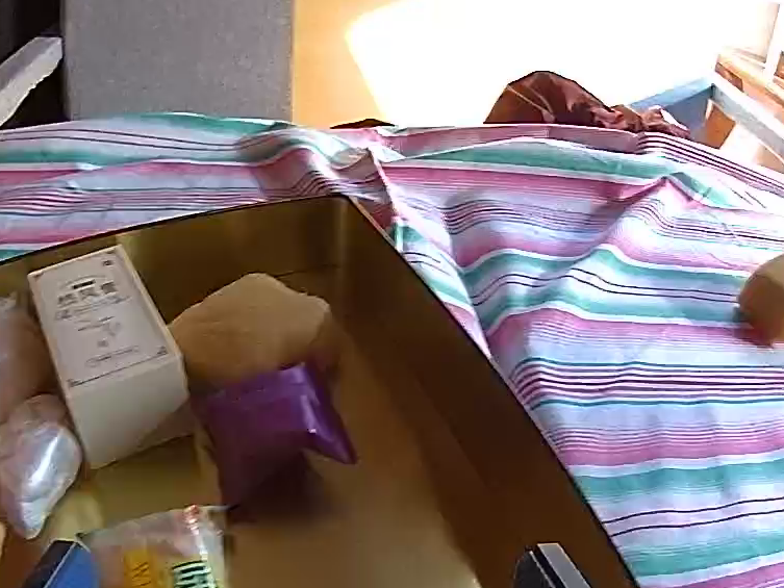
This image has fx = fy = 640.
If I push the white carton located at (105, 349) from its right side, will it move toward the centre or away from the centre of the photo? away from the centre
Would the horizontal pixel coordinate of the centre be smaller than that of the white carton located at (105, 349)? no
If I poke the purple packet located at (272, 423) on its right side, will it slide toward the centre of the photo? no
